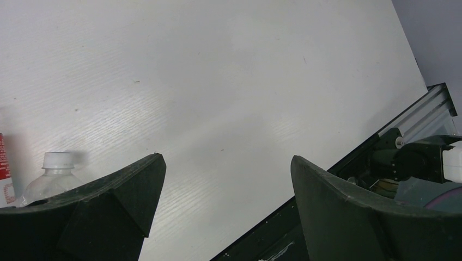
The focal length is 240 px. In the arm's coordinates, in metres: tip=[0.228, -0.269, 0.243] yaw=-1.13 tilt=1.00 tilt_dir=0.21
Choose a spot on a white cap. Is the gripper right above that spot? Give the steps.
White cap: pixel (56, 160)
Going straight down, the gripper lands at: (181, 153)
Offset right in the picture: about -0.152 m
Offset up in the picture: about -0.006 m
Picture right, in the arm's axes = (cos(yaw), sin(yaw)) = (cos(-1.13), sin(-1.13)) = (0.427, -0.904)
Picture up, in the arm's axes = (-sin(yaw), cos(yaw)) = (0.904, 0.427)
Move = offset right * picture right + offset up * picture up = -0.152 * (0.427, -0.904) + (-0.006) * (0.904, 0.427) = (-0.070, 0.135) m
New position = tip + move = (0.228, -0.269) + (-0.070, 0.135) = (0.158, -0.134) m
Distance to move = sqrt((-0.070)^2 + 0.135^2) = 0.152 m
Lined up (within 0.02 m)? 0.152 >= 0.02, so no
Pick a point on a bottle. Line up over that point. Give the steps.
Bottle: pixel (58, 180)
Going straight down, the gripper lands at: (181, 153)
Offset right in the picture: about -0.152 m
Offset up in the picture: about -0.032 m
Picture right, in the arm's axes = (cos(yaw), sin(yaw)) = (cos(-1.13), sin(-1.13)) = (0.427, -0.904)
Picture up, in the arm's axes = (-sin(yaw), cos(yaw)) = (0.904, 0.427)
Move = offset right * picture right + offset up * picture up = -0.152 * (0.427, -0.904) + (-0.032) * (0.904, 0.427) = (-0.094, 0.124) m
New position = tip + move = (0.228, -0.269) + (-0.094, 0.124) = (0.134, -0.145) m
Distance to move = sqrt((-0.094)^2 + 0.124^2) = 0.156 m
Lined up to begin with (within 0.02 m)? 0.156 >= 0.02, so no
